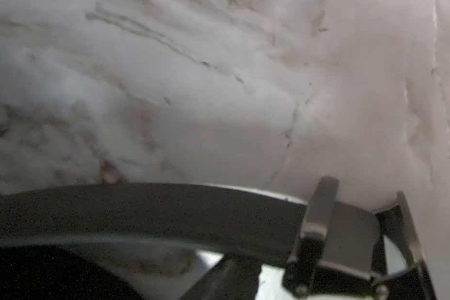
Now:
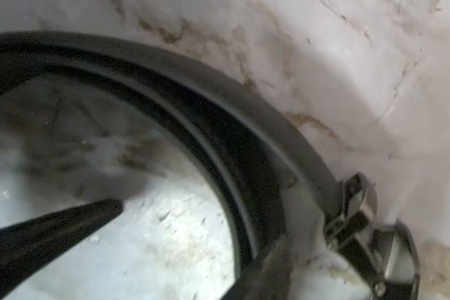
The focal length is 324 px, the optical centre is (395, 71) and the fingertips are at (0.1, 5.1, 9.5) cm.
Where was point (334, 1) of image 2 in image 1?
[189, 46]
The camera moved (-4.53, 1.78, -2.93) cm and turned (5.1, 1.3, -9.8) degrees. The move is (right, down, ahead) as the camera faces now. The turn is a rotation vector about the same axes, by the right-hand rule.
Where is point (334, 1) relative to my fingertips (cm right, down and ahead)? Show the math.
Same point in image 1: (189, 46)
Lens distortion: small
Corrected for the turn = (189, 46) rotated by (-5.1, -1.3, 9.8) degrees = (185, 39)
Shift in x = 185 - 334 = -149 px
Pixels from centre = 185 - 395 = -210 px
Depth = (focal length × move right - pixels from centre × move ahead) / shift = (324 × (-4.53) - (-210) × (-2.93)) / (-149) = (-1467.72 - 615.3) / (-149) = -2083.02 / (-149) = 14.0 cm
Right of the camera ≈ -2.6 cm
Down from the camera ≈ -2.8 cm
Offset = (right, down, depth) - fingertips = (-2.6, -2.8, 14.0) - (0.1, 5.1, 9.5) = (-2.7, -7.9, 4.5) cm
Would the fingertips close on that exact spot? no
